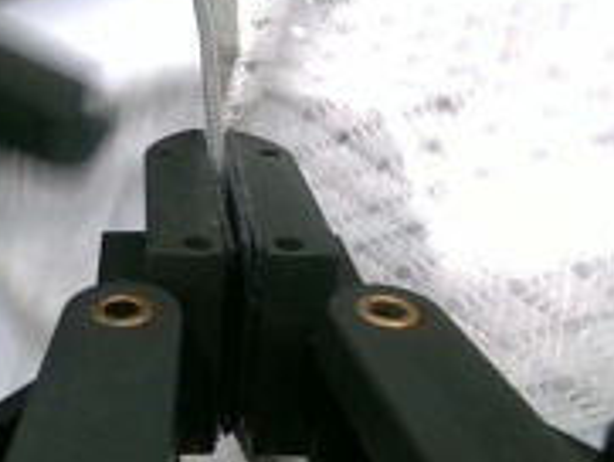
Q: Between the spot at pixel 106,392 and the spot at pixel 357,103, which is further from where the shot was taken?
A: The spot at pixel 357,103.
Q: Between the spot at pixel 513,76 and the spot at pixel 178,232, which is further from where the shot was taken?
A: The spot at pixel 513,76.
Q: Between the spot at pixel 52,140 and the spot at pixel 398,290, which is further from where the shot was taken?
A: The spot at pixel 52,140.
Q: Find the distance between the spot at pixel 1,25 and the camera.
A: About 32.1 centimeters.
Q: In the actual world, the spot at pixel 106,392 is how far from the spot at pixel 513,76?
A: About 26.9 centimeters.
